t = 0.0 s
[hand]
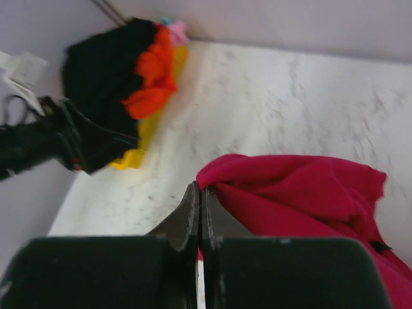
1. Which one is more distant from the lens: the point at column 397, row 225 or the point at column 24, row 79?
Looks like the point at column 397, row 225.
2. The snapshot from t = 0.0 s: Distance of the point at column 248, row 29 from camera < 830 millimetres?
Yes.
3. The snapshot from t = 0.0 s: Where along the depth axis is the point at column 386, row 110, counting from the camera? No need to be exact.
It's 425 millimetres away.
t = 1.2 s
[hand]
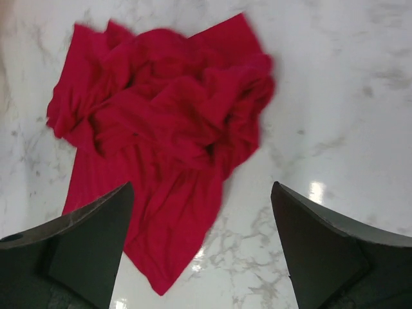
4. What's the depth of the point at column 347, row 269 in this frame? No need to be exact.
The point at column 347, row 269 sits about 71 millimetres away.
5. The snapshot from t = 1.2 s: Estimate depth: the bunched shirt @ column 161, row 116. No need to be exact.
Its depth is about 291 millimetres.
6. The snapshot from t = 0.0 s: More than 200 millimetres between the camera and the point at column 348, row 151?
Yes.
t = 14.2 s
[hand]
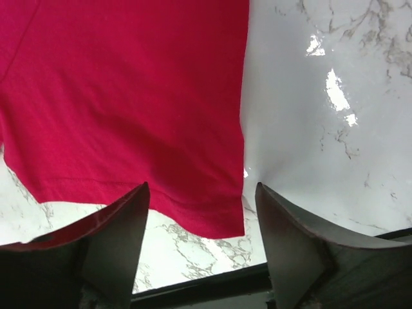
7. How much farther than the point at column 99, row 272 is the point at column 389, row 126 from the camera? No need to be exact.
41 millimetres, approximately.
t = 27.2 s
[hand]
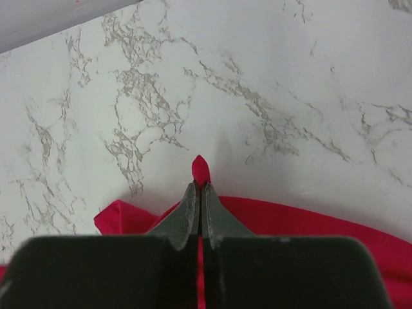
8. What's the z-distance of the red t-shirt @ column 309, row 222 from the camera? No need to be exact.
Its depth is about 147 millimetres.
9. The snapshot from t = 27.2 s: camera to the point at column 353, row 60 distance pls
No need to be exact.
Approximately 143 millimetres.
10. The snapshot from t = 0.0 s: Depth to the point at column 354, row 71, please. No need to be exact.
467 millimetres.
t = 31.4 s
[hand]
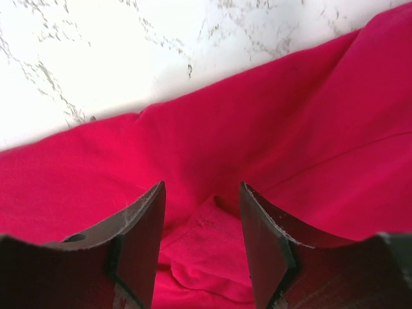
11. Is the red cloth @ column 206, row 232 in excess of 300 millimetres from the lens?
No.
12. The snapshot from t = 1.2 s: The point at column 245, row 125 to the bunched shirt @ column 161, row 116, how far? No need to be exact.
Looks like 98 millimetres.
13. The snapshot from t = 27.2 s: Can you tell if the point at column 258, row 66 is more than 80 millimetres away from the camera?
Yes.
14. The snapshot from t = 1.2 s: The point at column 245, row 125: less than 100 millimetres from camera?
No.
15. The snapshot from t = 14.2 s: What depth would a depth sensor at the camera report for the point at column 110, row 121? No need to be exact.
Somewhere near 154 millimetres.
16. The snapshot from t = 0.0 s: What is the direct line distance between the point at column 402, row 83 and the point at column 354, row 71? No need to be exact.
That's roughly 78 millimetres.
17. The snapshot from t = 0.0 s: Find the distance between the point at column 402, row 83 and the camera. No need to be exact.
Roughly 426 millimetres.
